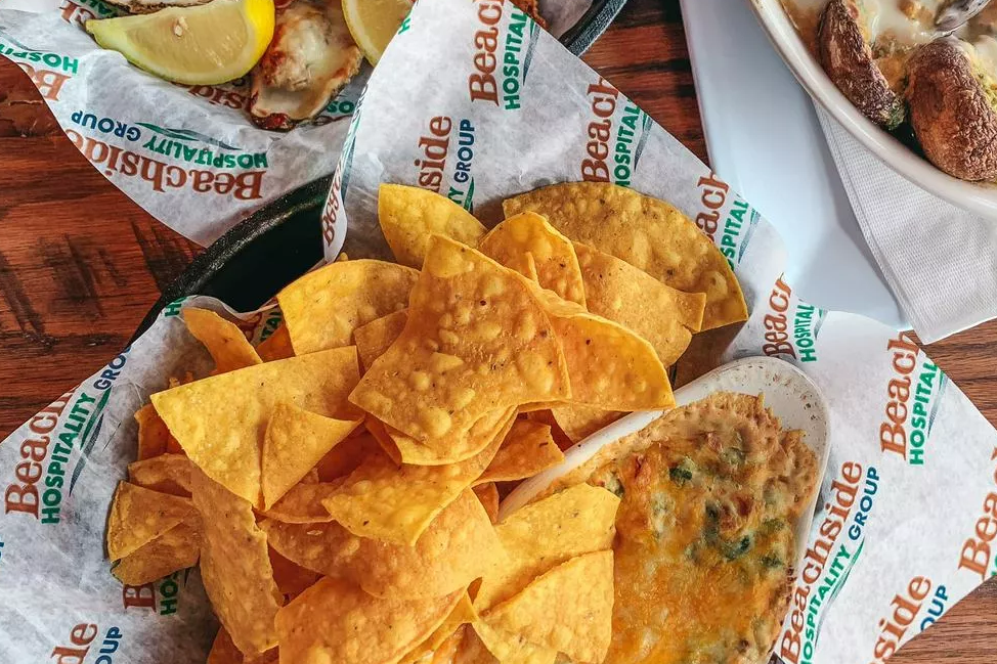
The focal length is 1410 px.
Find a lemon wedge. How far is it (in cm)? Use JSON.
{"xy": [192, 38], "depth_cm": 55.8}
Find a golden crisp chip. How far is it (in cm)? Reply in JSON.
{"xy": [642, 240], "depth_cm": 55.1}
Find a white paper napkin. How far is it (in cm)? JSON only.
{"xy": [962, 251], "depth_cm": 60.2}
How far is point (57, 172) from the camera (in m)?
0.583
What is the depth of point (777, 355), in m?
0.570
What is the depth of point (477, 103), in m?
0.552
